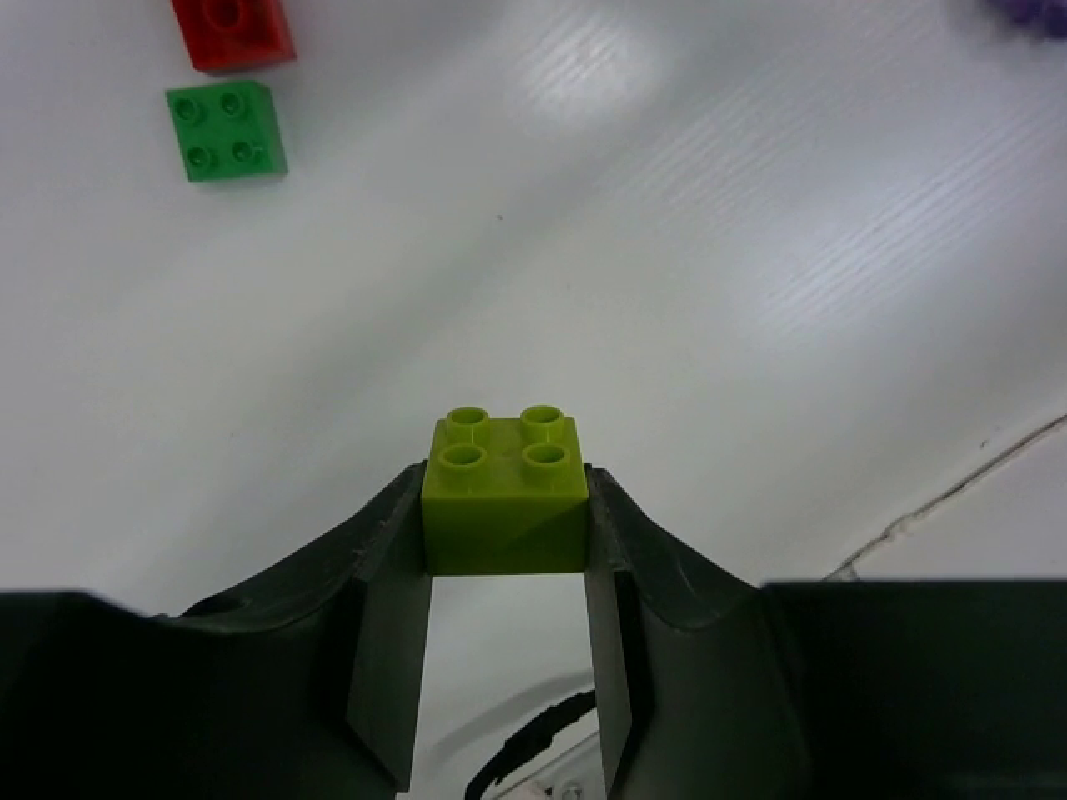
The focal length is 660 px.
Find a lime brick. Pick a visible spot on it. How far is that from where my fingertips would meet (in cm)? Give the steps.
Where the fingertips would meet: at (510, 482), depth ≈ 14.9 cm
Lime brick: at (505, 492), depth ≈ 12.6 cm
Forward = object depth − fingertip depth = 12.6 − 14.9 = -2.3 cm
Right of the fingertips ≈ 0.0 cm
Down from the fingertips ≈ -0.1 cm
Distance = √(forward² + right² + down²) = √((-2.3)² + 0.0² + (-0.1)²) = 2.3 cm
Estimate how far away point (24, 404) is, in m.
0.279
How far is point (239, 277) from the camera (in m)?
0.267
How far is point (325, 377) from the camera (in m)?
0.282
